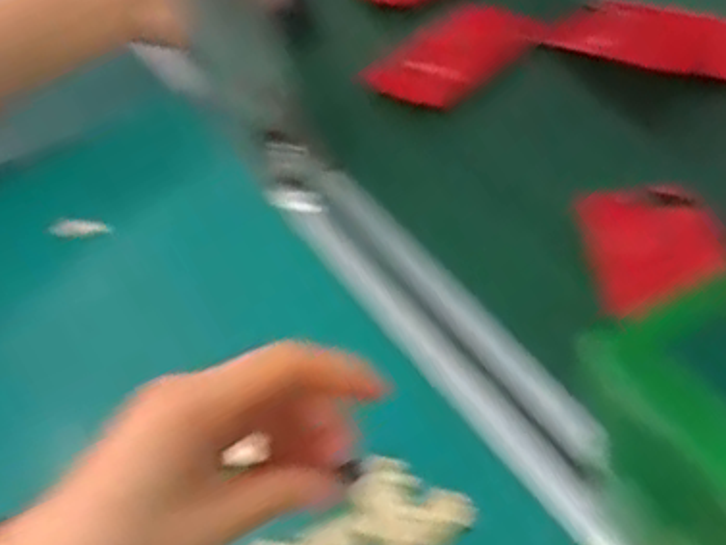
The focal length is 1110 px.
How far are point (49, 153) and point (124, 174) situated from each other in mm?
56

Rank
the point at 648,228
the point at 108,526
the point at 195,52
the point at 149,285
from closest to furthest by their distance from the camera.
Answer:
the point at 108,526, the point at 648,228, the point at 195,52, the point at 149,285

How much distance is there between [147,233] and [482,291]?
26.2 centimetres

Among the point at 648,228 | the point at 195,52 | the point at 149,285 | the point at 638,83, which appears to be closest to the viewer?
the point at 648,228

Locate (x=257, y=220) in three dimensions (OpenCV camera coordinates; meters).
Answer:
(-0.080, -0.040, 0.874)

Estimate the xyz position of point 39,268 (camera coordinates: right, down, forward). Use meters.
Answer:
(-0.233, -0.003, 0.849)

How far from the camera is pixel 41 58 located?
0.73 meters

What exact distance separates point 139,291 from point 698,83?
1.529 ft

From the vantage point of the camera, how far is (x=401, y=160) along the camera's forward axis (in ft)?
2.36

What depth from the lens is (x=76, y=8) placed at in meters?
0.71

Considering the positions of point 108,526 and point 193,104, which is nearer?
point 108,526

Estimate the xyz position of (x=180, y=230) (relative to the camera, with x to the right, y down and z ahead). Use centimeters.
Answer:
(-13.6, -3.2, 86.4)

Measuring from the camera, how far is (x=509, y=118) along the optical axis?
2.331 ft

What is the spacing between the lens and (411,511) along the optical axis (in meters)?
0.48

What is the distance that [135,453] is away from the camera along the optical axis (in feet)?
1.22

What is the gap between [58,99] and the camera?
2.466 feet

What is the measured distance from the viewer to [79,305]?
901mm

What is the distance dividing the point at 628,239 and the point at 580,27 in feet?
0.63

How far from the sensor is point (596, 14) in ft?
2.37

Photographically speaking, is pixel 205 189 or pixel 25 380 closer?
pixel 205 189

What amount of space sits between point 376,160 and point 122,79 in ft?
0.60

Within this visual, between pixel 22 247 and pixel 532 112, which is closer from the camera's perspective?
pixel 532 112

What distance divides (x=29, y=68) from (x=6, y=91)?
23 millimetres
